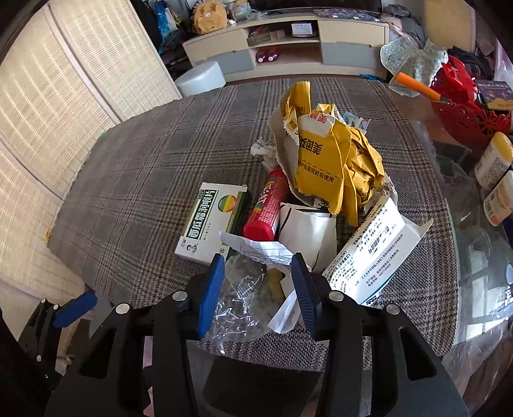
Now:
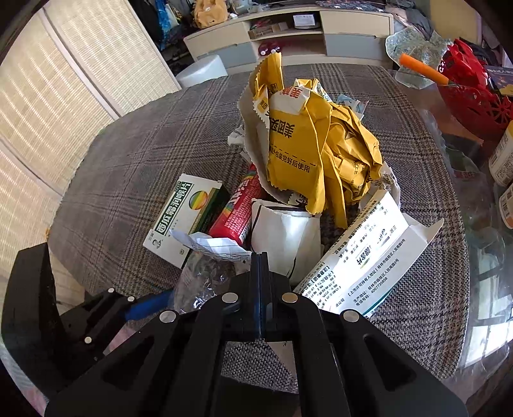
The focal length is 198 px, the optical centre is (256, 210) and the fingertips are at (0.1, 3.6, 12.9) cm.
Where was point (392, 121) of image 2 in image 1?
[389, 134]
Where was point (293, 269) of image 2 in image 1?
[317, 260]
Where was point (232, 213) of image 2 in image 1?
[263, 210]
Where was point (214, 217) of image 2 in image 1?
[245, 216]
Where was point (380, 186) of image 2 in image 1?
[381, 192]
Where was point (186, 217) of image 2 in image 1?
[218, 220]
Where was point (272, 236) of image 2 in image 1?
[301, 232]
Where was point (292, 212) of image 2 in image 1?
[317, 213]
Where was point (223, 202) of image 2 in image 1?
[249, 203]
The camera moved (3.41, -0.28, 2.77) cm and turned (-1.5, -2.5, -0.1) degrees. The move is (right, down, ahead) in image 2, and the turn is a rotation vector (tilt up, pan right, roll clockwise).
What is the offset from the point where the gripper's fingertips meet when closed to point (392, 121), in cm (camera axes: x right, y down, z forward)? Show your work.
In image 1: (389, 134)
Lens distortion: too large to triangulate
Depth by eye ≈ 20.4 cm
Right of the camera ≈ 18.9 cm
Down from the camera ≈ -12.4 cm
From the fingertips = (right, down, depth) - fingertips = (18.9, -12.4, 20.4) - (0.1, 3.6, 12.9) = (18.8, -16.0, 7.5) cm
Is that point where the fingertips would close? no
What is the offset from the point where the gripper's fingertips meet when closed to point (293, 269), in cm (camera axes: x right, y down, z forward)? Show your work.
In image 1: (317, 260)
Lens distortion: too large to triangulate
Depth by eye ≈ 13.4 cm
Right of the camera ≈ 2.6 cm
Down from the camera ≈ 4.2 cm
From the fingertips = (right, down, depth) - fingertips = (2.6, 4.2, 13.4) - (0.1, 3.6, 12.9) = (2.5, 0.6, 0.5) cm
Is that point where the fingertips would close? maybe
